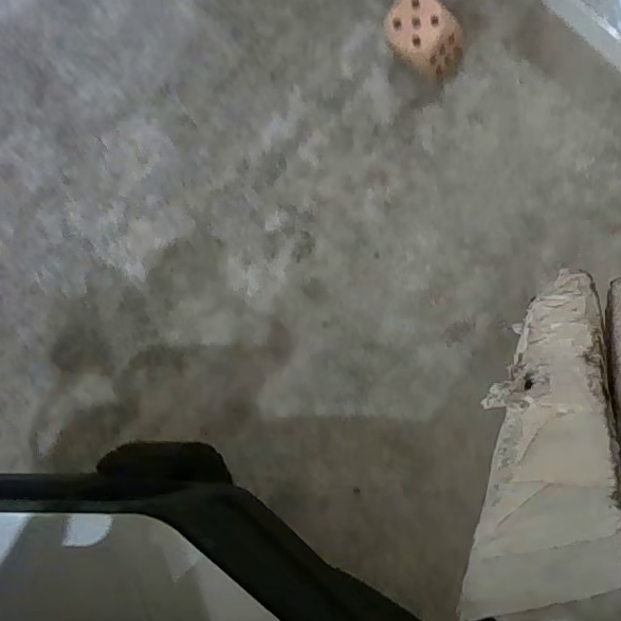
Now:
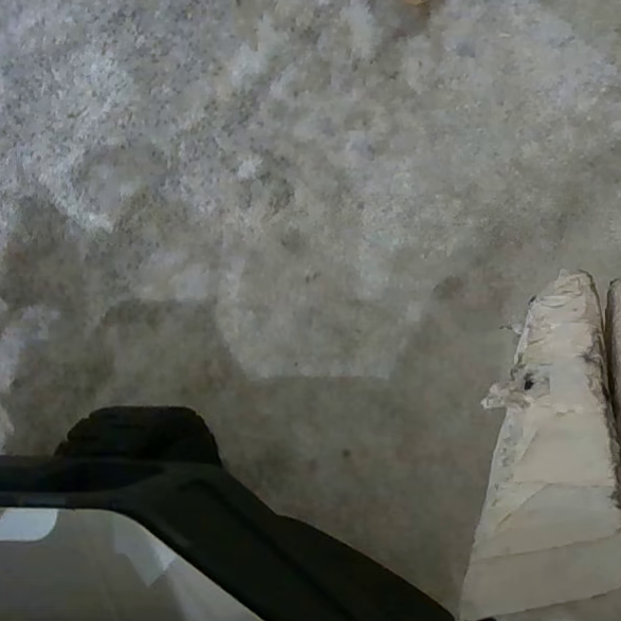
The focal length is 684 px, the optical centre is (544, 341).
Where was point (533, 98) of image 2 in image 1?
[536, 159]
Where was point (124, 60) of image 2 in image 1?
[166, 127]
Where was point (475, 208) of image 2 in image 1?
[483, 258]
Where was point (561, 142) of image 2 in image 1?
[561, 197]
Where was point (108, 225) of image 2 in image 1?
[142, 274]
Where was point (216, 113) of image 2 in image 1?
[247, 174]
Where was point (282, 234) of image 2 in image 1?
[304, 282]
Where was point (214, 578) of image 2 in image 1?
[238, 580]
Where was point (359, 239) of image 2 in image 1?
[374, 287]
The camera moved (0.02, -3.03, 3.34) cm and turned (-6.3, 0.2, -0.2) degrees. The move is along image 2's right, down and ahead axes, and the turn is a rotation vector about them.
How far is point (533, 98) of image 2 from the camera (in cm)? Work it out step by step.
In image 1: (536, 159)
Lens distortion: small
Without the rotation = (536, 159) rotated by (6.3, -0.2, 0.2) degrees = (534, 76)
Disparity in y = 76 − 98 = -22 px
Pixels from centre = 76 − 341 = -265 px
Depth = (focal length × move down − pixels from centre × move ahead) / disparity = (684 × (-3.03) − (-265) × 3.34) / (-22) = (-2072.52 − (-885.1)) / (-22) = -1187.42 / (-22) = 54.0 cm
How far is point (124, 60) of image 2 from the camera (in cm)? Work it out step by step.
In image 1: (166, 127)
Lens distortion: small
Without the rotation = (166, 127) rotated by (6.3, -0.2, 0.2) degrees = (148, 39)
Disparity in x = 148 − 124 = 24 px
Pixels from centre = 148 − 544 = -396 px
Depth = (focal length × move right − pixels from centre × move ahead) / disparity = (684 × 0.02 − (-396) × 3.34) / 24 = (13.68 − (-1322.64)) / 24 = 1336.32 / 24 = 55.7 cm
